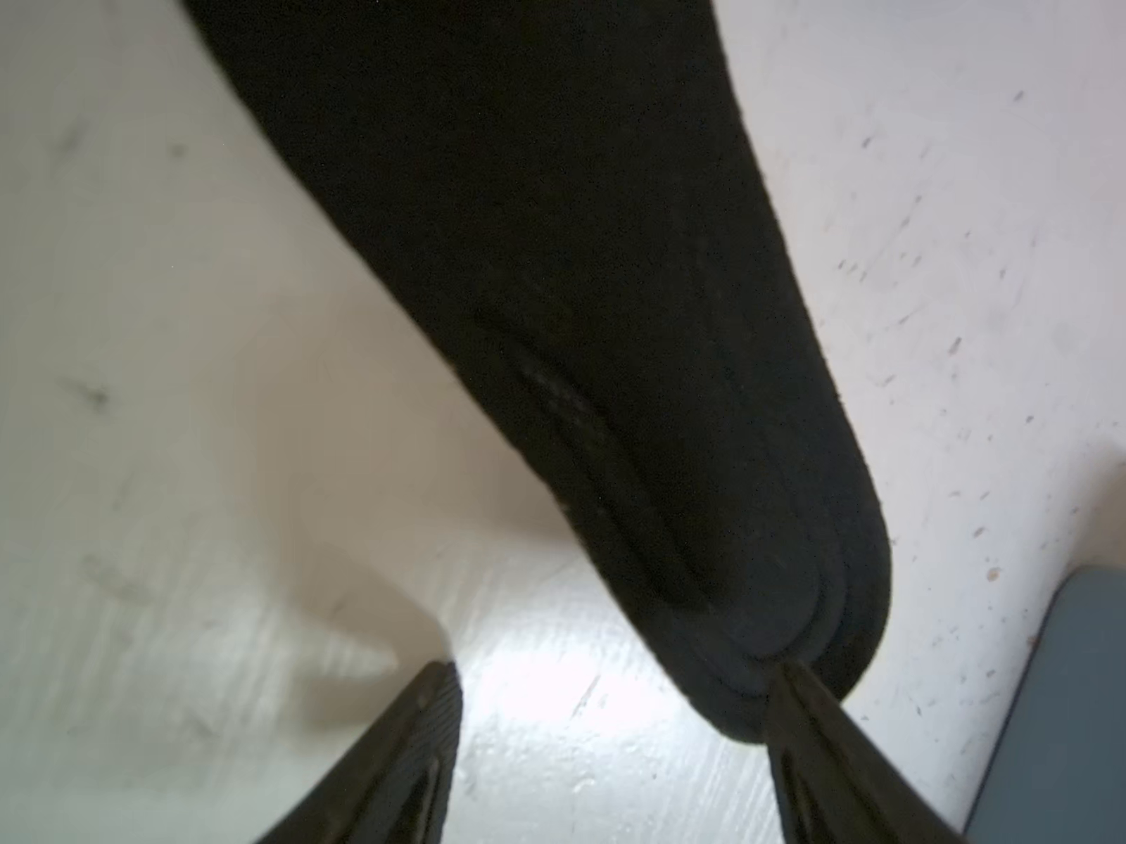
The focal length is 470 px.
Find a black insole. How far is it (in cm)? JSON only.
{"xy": [516, 148], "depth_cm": 8.3}
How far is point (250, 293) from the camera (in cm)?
7.4
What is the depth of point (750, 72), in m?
0.098
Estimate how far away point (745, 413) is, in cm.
11.0
